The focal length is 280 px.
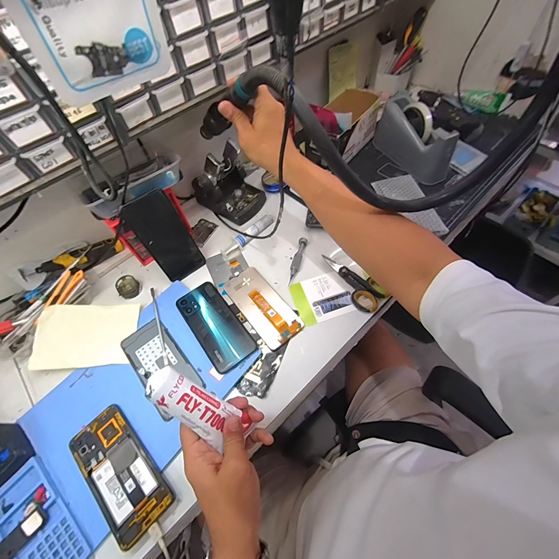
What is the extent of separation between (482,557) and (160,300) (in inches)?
19.61

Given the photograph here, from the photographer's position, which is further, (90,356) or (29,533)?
(90,356)

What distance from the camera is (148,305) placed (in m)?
0.50

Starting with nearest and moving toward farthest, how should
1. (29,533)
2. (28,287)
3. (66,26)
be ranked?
(66,26), (29,533), (28,287)

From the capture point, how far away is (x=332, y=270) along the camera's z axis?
0.52 metres

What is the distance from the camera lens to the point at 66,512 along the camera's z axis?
0.35m

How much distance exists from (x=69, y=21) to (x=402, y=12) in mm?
900

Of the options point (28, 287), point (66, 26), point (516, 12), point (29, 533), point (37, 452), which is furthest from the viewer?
point (516, 12)

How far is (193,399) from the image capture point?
0.987 ft

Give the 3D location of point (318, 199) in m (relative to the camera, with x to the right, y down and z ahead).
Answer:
(0.055, -0.114, 0.391)

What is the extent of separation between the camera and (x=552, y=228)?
1.03 metres

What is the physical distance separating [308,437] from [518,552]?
475 millimetres

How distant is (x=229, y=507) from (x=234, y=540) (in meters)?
0.03

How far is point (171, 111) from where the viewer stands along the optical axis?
1.327 feet

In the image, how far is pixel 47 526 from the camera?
34.0 cm

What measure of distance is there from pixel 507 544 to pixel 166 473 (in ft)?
1.22

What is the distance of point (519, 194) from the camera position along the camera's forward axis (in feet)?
3.75

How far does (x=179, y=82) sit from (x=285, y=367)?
1.457 feet

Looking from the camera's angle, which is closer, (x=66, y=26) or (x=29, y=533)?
(x=66, y=26)

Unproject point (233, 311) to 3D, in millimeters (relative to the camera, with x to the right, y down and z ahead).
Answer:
(-80, 56, 483)

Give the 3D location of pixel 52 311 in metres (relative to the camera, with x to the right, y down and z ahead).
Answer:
(-0.384, 0.054, 0.467)

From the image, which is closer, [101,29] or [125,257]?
[101,29]

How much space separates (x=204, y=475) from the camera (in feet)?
0.93
